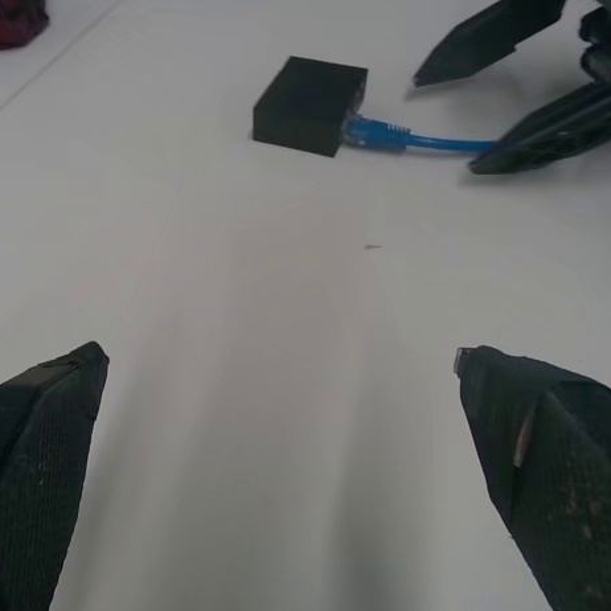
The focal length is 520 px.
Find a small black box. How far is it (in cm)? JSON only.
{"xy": [303, 111], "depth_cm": 25.1}
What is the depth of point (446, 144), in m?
0.24
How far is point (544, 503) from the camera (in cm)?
7.2
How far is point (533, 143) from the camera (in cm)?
21.1
